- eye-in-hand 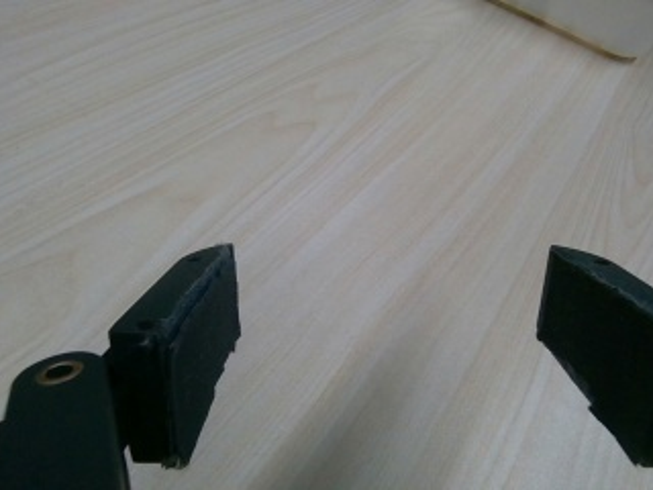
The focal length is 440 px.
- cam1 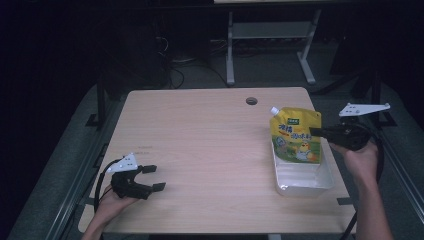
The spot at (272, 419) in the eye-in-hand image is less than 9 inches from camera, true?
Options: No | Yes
Yes
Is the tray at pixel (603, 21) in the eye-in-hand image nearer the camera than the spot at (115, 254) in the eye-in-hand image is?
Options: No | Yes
No
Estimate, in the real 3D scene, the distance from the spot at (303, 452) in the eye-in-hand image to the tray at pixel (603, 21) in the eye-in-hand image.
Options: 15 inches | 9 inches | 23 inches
15 inches
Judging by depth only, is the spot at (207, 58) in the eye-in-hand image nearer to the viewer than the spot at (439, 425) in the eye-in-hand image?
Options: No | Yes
No
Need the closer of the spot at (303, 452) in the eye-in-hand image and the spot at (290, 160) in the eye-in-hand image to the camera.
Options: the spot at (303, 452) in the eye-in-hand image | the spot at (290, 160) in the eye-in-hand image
the spot at (303, 452) in the eye-in-hand image
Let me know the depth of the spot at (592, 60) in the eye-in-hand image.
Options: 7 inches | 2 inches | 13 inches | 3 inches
13 inches
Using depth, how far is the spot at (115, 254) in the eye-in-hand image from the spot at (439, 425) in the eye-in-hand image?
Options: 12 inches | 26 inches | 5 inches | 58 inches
5 inches
